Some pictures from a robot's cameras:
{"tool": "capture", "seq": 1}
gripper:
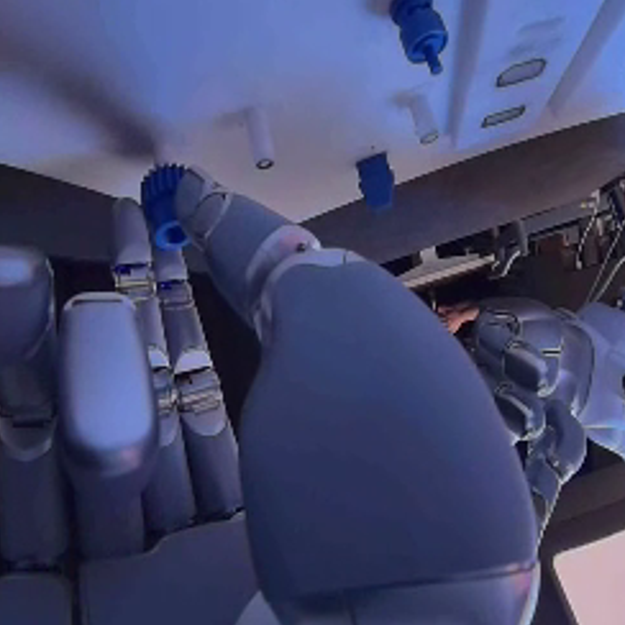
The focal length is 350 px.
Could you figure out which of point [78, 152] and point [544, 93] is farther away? point [544, 93]
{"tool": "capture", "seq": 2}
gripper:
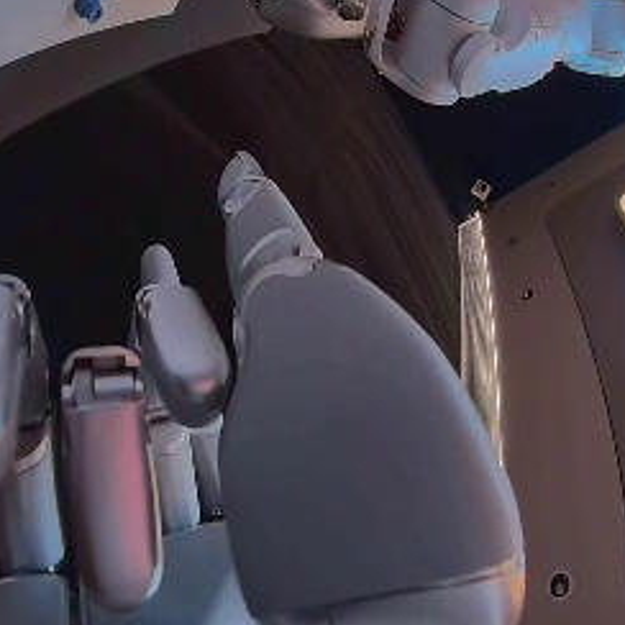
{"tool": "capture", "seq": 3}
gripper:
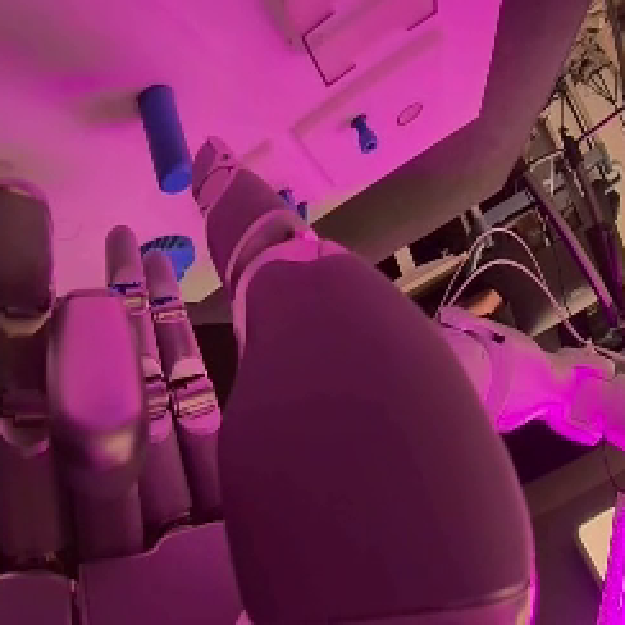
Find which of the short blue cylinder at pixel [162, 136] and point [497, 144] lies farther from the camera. point [497, 144]
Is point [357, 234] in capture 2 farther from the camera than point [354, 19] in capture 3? yes
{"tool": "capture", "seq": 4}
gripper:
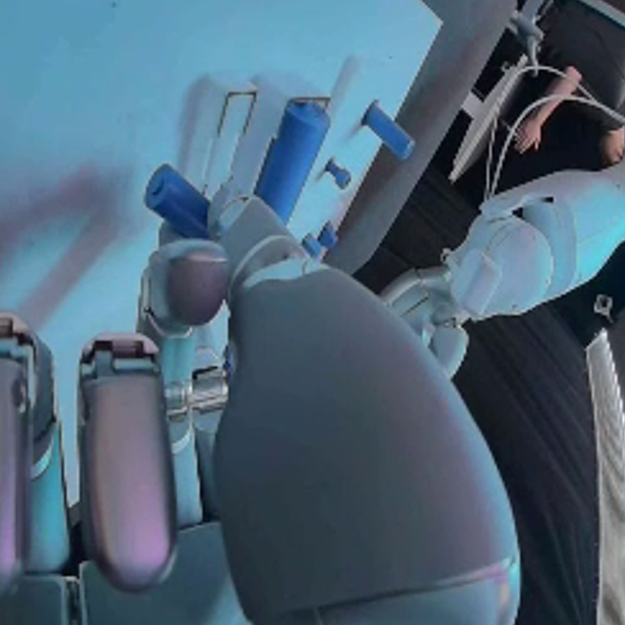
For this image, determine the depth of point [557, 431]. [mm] 1563
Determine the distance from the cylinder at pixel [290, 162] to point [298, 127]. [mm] 16
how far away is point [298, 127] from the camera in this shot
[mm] 157
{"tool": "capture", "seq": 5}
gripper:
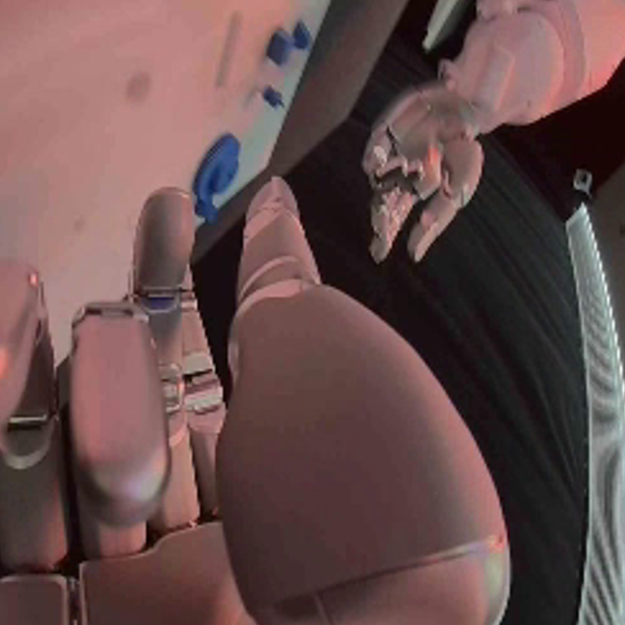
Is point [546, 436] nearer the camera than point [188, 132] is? no
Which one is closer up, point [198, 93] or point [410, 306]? point [198, 93]
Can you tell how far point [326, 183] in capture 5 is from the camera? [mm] 1121
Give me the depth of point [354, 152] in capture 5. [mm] 1276
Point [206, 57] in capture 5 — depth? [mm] 201
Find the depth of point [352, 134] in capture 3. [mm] 249
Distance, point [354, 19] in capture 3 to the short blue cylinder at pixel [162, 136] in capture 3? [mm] 97
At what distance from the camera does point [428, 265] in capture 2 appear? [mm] 1977
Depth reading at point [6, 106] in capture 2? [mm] 220
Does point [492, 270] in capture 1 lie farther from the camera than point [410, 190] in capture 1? yes
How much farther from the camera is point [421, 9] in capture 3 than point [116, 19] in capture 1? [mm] 75
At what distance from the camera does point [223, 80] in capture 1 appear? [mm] 105
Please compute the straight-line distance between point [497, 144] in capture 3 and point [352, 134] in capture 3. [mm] 313
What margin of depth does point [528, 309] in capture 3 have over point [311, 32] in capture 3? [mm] 1287
